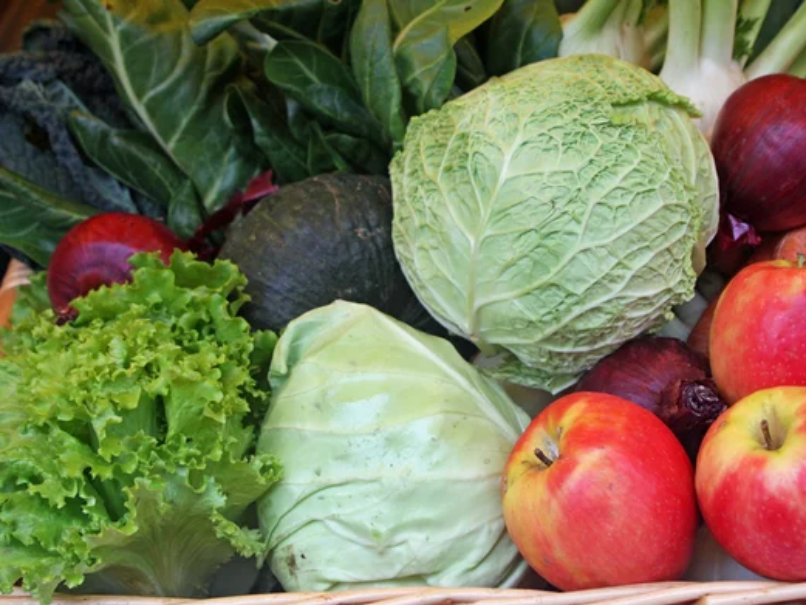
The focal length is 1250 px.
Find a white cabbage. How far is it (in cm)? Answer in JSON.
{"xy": [385, 458], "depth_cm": 49.8}
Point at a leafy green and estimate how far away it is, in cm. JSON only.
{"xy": [554, 212], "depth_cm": 50.5}
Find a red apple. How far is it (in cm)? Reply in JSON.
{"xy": [791, 483], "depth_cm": 43.2}
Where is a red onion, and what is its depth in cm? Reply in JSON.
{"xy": [789, 149], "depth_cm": 55.7}
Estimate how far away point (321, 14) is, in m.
0.613
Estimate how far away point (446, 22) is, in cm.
58.9
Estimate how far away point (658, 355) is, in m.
0.539
